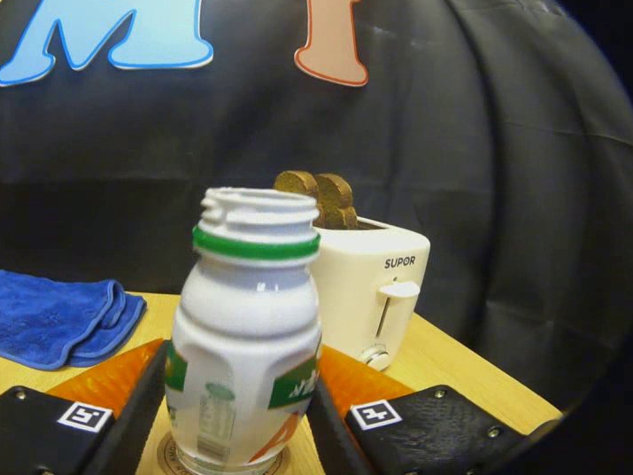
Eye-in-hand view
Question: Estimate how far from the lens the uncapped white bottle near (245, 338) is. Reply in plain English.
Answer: I'd say 78 millimeters.

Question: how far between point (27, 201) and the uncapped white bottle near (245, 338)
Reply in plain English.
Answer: It's about 407 millimeters.

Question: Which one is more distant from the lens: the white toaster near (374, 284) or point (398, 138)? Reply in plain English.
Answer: Point (398, 138), by depth.

